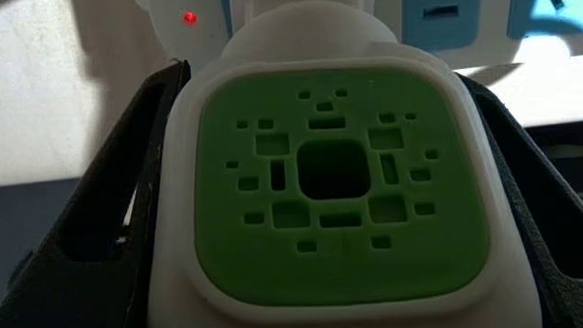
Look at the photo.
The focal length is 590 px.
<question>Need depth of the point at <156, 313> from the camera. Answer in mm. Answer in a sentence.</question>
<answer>The distance between the lens and the point at <156, 313> is 79 mm.</answer>
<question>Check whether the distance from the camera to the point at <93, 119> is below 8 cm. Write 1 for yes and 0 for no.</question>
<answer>0</answer>
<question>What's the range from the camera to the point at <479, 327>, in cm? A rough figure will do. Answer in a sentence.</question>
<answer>The point at <479, 327> is at a depth of 8 cm.</answer>
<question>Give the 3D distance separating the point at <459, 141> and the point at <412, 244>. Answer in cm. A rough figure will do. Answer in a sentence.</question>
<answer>The straight-line distance between the point at <459, 141> and the point at <412, 244> is 2 cm.</answer>
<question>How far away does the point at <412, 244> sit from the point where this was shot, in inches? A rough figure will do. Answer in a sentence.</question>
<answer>Measured from the camera, the point at <412, 244> is 3 in away.</answer>
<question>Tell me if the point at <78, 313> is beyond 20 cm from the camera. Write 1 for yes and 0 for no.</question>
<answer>0</answer>
